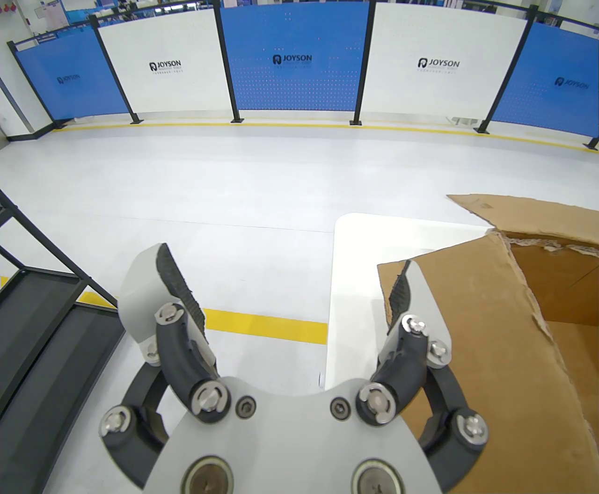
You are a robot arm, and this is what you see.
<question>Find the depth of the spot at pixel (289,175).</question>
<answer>189.5 centimeters</answer>
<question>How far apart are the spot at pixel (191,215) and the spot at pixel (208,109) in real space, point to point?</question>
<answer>195.9 centimeters</answer>
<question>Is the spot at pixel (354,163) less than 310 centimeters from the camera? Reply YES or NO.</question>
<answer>YES</answer>
